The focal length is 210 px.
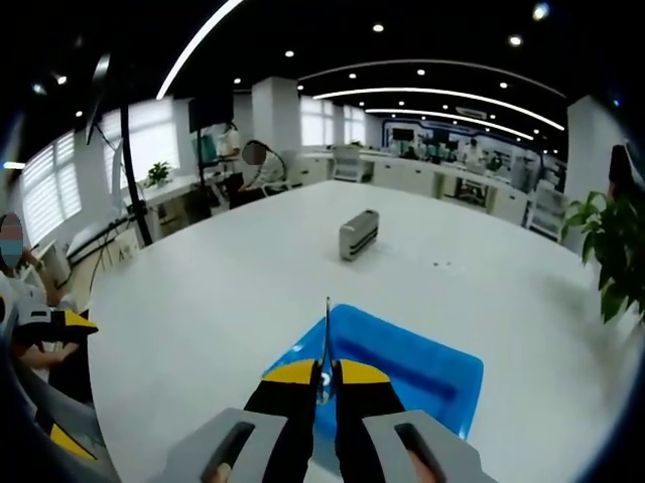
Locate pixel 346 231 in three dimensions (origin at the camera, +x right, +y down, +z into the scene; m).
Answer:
(0.037, -0.046, 0.375)

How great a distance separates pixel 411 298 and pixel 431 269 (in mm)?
105

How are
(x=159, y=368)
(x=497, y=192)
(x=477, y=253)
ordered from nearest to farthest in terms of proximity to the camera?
(x=159, y=368) → (x=477, y=253) → (x=497, y=192)

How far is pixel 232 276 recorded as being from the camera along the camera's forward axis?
0.364m

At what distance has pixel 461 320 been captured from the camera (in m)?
0.255

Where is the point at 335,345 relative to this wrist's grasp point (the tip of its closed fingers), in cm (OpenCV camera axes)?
(0.7, 4.1, 10.8)

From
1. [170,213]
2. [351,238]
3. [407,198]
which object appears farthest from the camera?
[170,213]

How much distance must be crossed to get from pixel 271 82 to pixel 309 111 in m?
1.998

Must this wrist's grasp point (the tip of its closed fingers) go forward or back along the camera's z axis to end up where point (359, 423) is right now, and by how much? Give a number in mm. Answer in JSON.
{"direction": "back", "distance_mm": 74}

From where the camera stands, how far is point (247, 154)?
1.855 meters

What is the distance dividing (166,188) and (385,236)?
2352mm

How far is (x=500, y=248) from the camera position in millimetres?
440

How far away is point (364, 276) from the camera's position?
359mm

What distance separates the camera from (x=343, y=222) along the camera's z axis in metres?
0.566

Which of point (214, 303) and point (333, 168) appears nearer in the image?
point (214, 303)

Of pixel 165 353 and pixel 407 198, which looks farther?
pixel 407 198

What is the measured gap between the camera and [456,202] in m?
3.643

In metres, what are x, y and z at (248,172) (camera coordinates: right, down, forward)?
(-0.891, -0.991, 2.223)

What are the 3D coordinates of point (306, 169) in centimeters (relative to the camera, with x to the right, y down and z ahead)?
(-30.4, -146.7, 332.1)

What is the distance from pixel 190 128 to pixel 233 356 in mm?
2082

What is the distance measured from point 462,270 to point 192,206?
274.5cm

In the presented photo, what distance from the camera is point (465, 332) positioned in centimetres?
23.5

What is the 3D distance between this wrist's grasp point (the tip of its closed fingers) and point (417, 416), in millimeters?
80

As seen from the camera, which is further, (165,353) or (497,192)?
(497,192)

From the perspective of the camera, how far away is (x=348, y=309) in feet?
0.722

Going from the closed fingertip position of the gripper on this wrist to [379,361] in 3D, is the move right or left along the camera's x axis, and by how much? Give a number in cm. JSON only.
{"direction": "right", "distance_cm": 5.6}

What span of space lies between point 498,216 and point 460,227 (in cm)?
198.8
